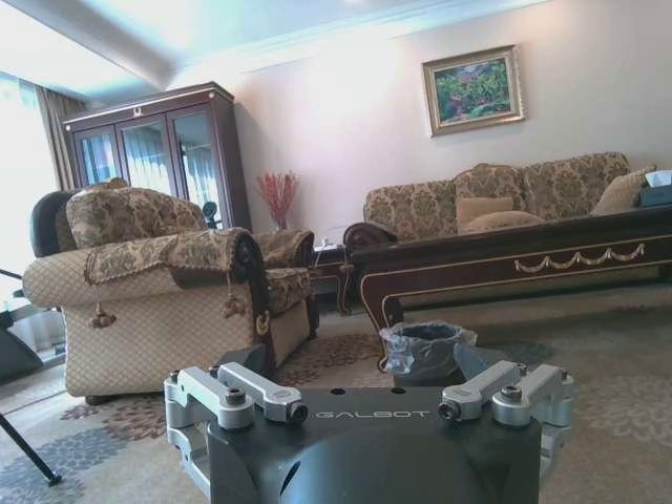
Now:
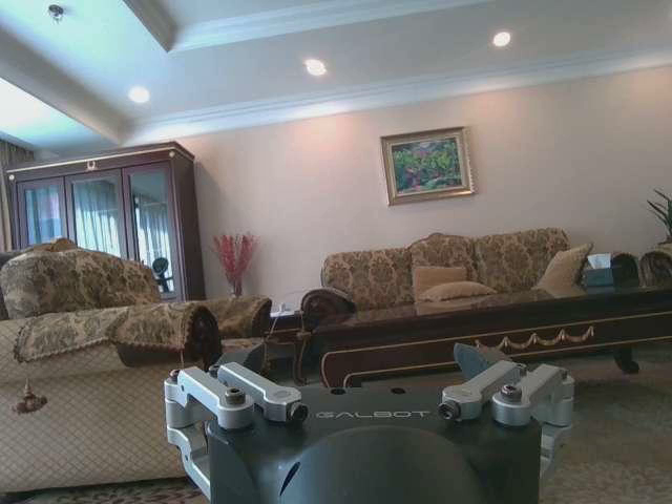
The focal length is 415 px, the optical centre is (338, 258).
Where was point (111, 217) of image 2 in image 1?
[161, 163]
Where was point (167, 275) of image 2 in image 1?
[216, 218]
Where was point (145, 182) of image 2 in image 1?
[188, 125]
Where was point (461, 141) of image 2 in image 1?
[511, 61]
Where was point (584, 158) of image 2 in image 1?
[655, 70]
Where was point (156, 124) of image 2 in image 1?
[196, 65]
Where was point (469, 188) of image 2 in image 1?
[519, 113]
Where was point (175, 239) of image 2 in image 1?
[221, 181]
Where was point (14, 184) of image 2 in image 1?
[70, 134]
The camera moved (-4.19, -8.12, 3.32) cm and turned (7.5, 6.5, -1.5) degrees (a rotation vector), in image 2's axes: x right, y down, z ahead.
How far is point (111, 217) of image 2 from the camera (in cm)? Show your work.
Same point in image 1: (161, 163)
Lens distortion: small
Without the rotation = (161, 163) rotated by (-7.5, -6.5, 1.5) degrees = (109, 210)
Parallax in y = 210 - 217 = -7 px, too small to triangulate
Estimated depth: about 357.3 cm
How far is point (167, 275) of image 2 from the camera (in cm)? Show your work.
Same point in image 1: (216, 218)
Lens distortion: small
Without the rotation = (216, 218) rotated by (-7.5, -6.5, 1.5) degrees = (164, 268)
Parallax in y = 268 - 275 = -7 px, too small to triangulate
Estimated depth: about 351.0 cm
